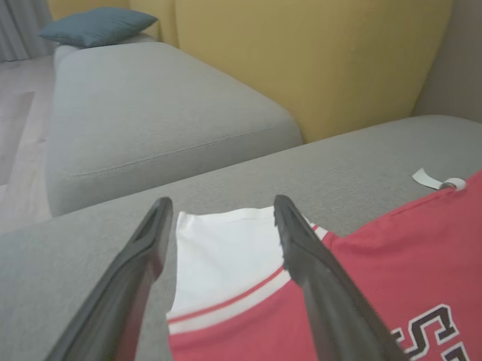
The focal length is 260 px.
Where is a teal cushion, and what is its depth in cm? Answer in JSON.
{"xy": [97, 25], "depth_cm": 127.7}
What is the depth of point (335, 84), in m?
0.554
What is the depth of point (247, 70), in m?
0.820
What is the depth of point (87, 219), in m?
0.306
